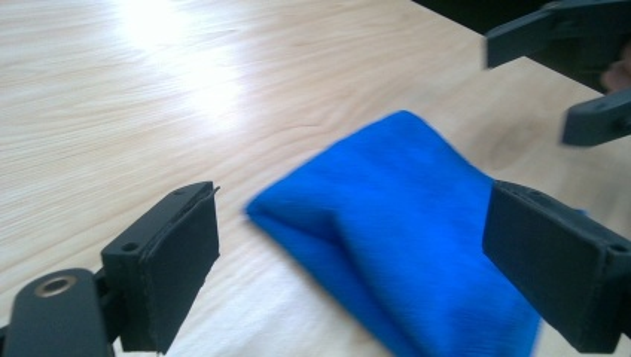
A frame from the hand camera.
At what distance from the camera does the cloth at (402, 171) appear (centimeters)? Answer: 21.4 centimeters
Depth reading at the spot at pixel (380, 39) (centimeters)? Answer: 38.6 centimeters
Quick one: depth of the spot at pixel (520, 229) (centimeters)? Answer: 7.5 centimeters
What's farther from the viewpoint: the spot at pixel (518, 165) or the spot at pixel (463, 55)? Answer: the spot at pixel (463, 55)
